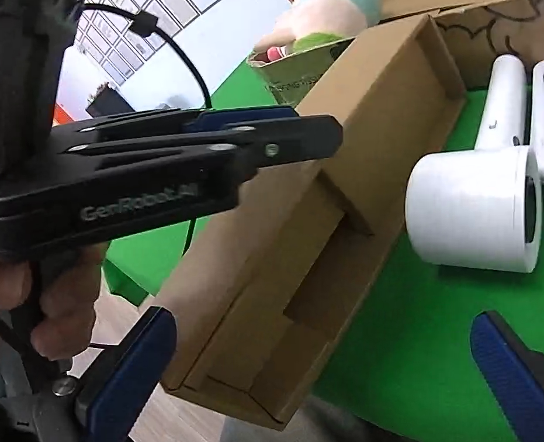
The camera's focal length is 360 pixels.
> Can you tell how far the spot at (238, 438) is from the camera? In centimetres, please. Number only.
30.7
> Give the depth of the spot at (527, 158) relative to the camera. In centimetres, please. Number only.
10.7
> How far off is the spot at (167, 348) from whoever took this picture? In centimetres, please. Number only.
10.4
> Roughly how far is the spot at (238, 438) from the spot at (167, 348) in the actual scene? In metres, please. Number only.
0.267
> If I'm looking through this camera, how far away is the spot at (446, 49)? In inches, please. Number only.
7.5
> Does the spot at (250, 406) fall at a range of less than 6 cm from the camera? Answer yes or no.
no
